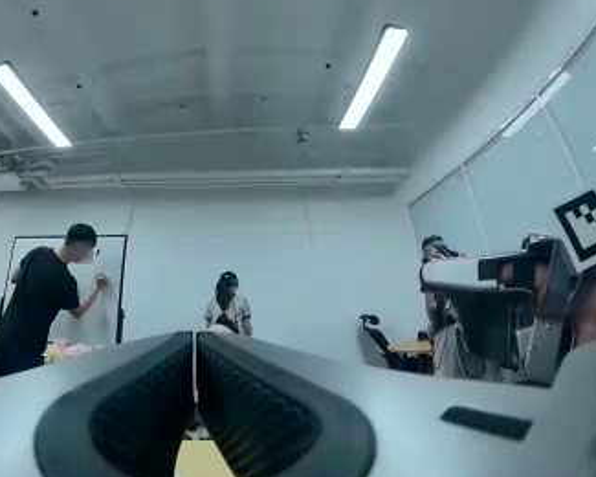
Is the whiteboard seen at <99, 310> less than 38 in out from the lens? no
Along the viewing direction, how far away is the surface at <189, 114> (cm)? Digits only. 356.7
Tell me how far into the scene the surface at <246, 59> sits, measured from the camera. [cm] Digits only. 291.8
